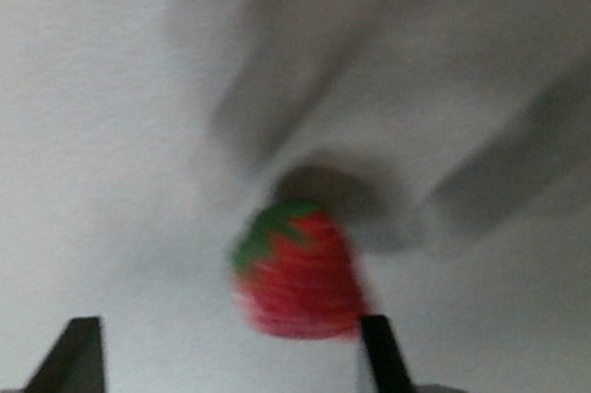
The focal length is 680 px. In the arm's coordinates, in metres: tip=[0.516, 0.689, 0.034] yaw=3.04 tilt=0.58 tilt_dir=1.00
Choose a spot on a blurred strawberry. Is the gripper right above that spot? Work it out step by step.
Blurred strawberry: at (304, 276)
Spot straight below the gripper: (238, 321)
Error right in the image ~ 0.016 m
Error up in the image ~ 0.019 m
Image right, in the arm's axes = (cos(yaw), sin(yaw)) = (cos(3.04), sin(3.04)) = (-0.995, 0.101)
Image up, in the arm's axes = (-sin(yaw), cos(yaw)) = (-0.101, -0.995)
Move = error right * image right + error up * image up = 0.016 * (-0.995, 0.101) + 0.019 * (-0.101, -0.995) = (-0.018, -0.017) m
New position = tip + move = (0.516, 0.689) + (-0.018, -0.017) = (0.498, 0.672) m
Length of the move = sqrt((-0.018)**2 + (-0.017)**2) = 0.025 m
Lined up (within 0.02 m)? 0.025 >= 0.02, so no
